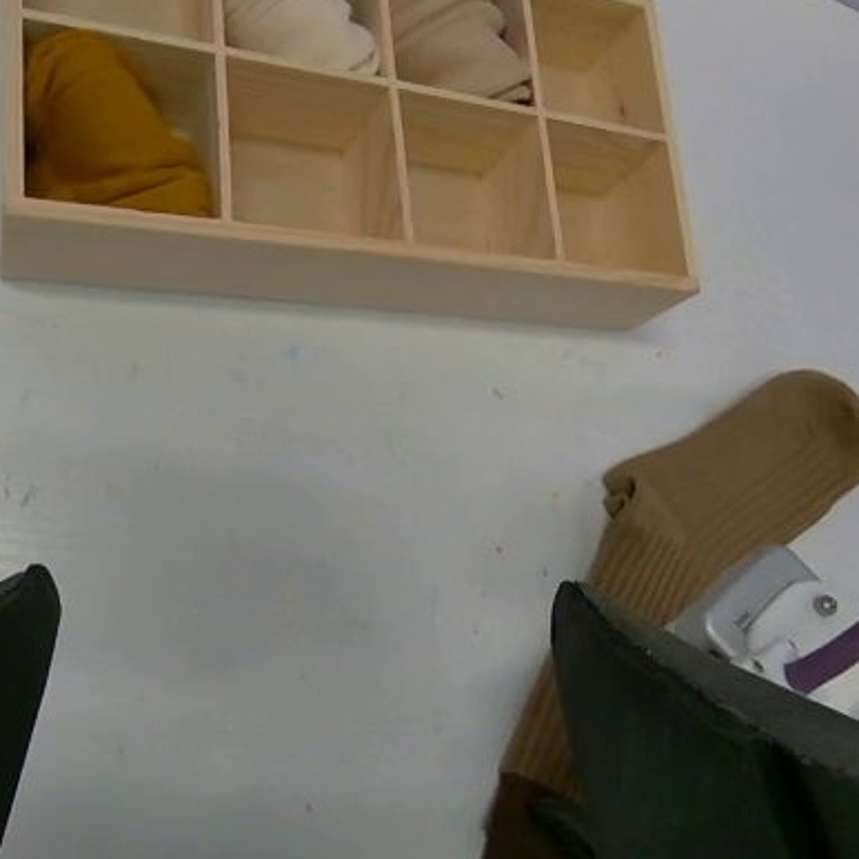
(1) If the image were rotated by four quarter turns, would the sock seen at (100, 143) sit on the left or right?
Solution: left
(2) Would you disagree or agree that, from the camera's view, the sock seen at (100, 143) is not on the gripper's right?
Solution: agree
